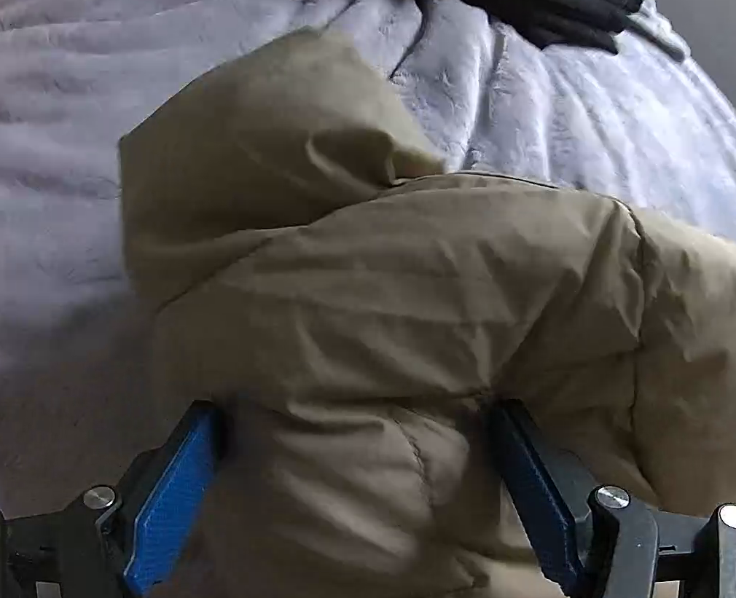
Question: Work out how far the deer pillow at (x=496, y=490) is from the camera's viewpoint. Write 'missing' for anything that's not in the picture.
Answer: missing

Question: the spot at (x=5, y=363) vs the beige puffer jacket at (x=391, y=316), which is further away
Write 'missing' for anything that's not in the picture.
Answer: the spot at (x=5, y=363)

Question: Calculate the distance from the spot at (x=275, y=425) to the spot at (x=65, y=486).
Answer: about 16.1 cm

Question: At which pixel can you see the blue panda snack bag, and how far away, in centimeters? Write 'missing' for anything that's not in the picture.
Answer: missing

